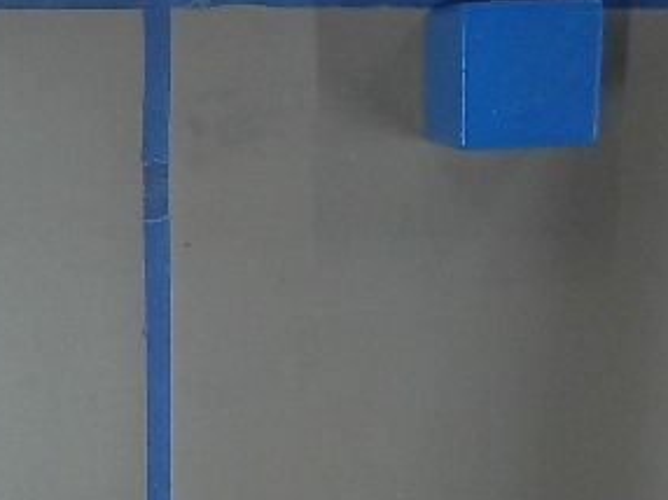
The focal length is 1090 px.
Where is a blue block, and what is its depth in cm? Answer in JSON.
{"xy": [510, 66], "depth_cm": 37.3}
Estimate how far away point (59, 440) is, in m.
0.454
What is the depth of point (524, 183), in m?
0.434
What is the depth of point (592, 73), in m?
0.374
